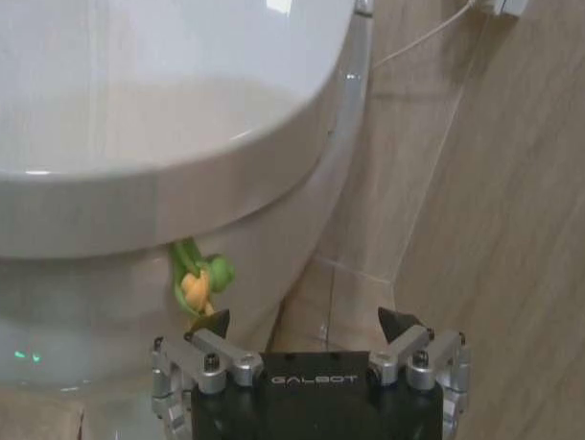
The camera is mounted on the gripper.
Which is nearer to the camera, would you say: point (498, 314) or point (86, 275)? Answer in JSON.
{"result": "point (86, 275)"}

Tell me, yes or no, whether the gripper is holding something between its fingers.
No, its fingers are empty.

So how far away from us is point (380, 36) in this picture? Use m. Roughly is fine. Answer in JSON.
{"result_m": 0.73}

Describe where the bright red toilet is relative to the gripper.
The toilet is white, not red, and it is to the upper left of the gripper.

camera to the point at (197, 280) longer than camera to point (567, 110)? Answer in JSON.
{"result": false}

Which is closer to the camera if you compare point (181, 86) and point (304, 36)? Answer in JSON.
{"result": "point (181, 86)"}

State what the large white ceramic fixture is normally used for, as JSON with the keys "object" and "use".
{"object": "toilet", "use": "disposing of human waste by flushing it away"}

